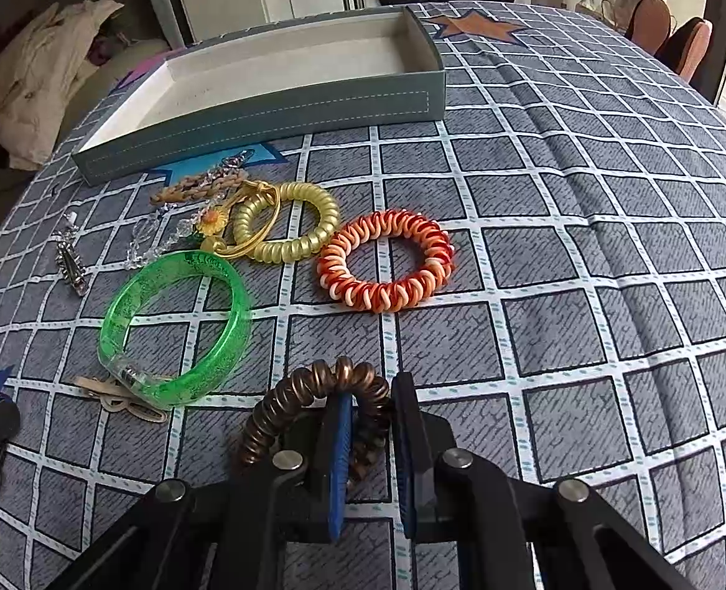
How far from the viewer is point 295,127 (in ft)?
0.772

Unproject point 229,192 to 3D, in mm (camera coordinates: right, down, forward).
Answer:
(-74, -57, 199)

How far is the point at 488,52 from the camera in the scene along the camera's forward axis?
0.304 m

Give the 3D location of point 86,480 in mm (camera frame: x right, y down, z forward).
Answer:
(-122, 83, 122)

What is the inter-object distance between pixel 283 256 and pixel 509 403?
115 millimetres

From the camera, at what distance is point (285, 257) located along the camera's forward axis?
0.173 meters

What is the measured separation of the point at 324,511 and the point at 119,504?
11.6 cm

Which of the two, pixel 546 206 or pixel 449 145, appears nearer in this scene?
pixel 546 206

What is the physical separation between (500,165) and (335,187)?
0.095 meters

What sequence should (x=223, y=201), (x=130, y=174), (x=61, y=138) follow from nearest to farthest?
(x=223, y=201), (x=130, y=174), (x=61, y=138)

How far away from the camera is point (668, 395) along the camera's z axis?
0.112 metres

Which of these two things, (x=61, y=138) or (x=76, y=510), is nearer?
(x=76, y=510)

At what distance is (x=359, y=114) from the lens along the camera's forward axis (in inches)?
9.01

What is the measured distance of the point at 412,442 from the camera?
0.264 feet

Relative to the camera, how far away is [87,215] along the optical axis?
0.776ft

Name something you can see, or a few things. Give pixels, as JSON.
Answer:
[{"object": "green bangle", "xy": [239, 320]}, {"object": "orange coil tie", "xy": [385, 298]}, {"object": "brown coil hair tie", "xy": [304, 382]}, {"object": "yellow coil tie", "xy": [316, 233]}]

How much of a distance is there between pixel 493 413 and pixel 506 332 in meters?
0.034

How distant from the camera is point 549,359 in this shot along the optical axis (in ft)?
0.433
